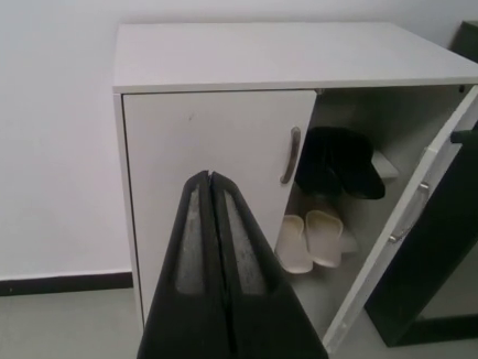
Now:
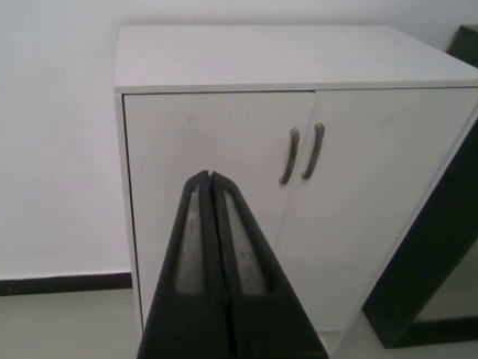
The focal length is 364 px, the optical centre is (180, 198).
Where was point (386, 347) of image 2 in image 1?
[388, 345]
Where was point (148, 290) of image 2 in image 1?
[148, 289]
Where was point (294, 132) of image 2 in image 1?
[295, 131]
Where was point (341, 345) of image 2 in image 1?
[344, 343]
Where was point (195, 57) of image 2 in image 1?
[195, 56]
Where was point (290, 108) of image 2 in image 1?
[290, 107]
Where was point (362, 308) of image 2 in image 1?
[365, 307]
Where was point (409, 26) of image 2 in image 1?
[410, 23]
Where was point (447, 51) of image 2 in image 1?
[449, 47]
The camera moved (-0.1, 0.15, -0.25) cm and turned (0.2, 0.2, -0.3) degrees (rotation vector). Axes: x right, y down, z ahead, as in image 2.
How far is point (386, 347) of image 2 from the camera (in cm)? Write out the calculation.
Match in image 1: (388, 345)
Lens distortion: small
Without the rotation = (388, 345) rotated by (-0.2, -0.2, 0.3) degrees = (386, 347)
Shift in x = 386 − 386 = 0 px, too small to triangulate
Estimated depth ≈ 92.8 cm
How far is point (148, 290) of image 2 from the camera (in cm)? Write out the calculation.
Match in image 1: (148, 289)
Lens distortion: small
Without the rotation = (148, 289) rotated by (-0.2, -0.2, 0.3) degrees = (146, 290)
Shift in x = 146 − 148 = -2 px, too small to triangulate
Estimated depth ≈ 63.3 cm
